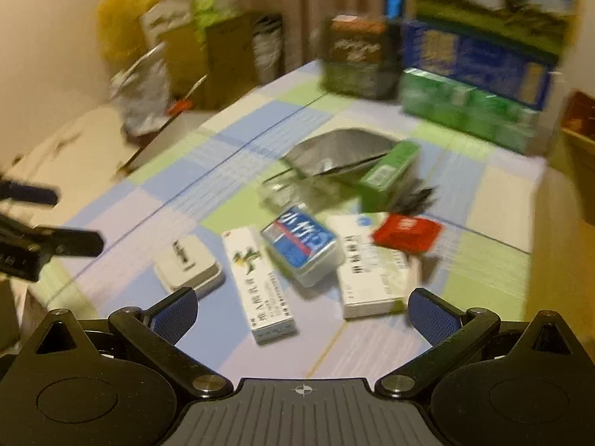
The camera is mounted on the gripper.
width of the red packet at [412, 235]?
1.5 inches

